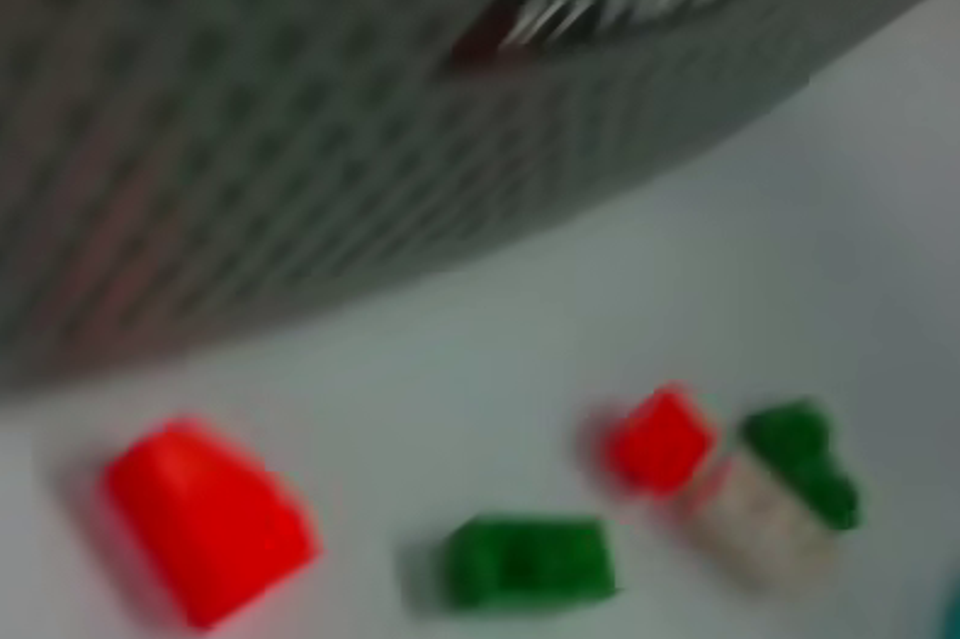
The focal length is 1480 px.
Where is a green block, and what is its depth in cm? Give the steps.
Location: (506, 564)
Opposite edges: (443, 564), (611, 564)
Apparent size = 611 − 443 = 168 px
Physical size ≈ 3.4 cm
Distance from the camera = focal length × physical size / apparent size = 1480 × 3.4 / 168 = 30.0 cm
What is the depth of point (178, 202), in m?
0.182
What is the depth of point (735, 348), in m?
0.346
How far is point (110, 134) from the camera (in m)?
0.158
